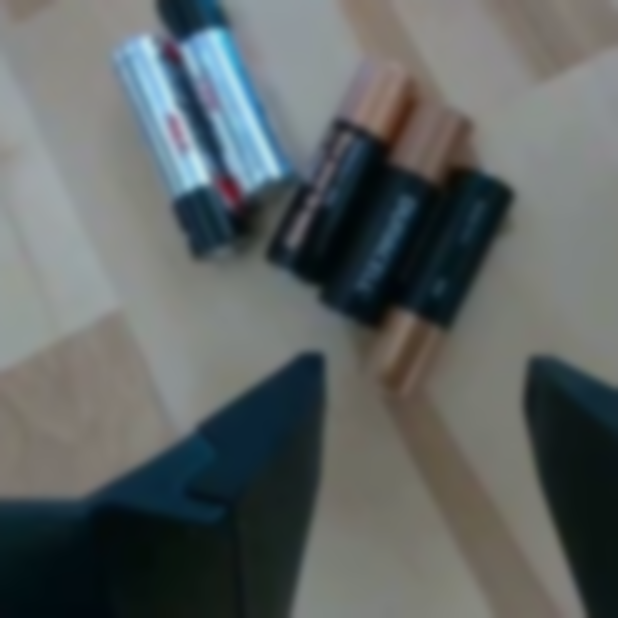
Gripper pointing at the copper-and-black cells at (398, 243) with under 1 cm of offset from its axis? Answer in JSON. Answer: {"result": false}
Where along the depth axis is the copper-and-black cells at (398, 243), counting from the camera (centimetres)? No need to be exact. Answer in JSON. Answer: {"result_cm": 12}
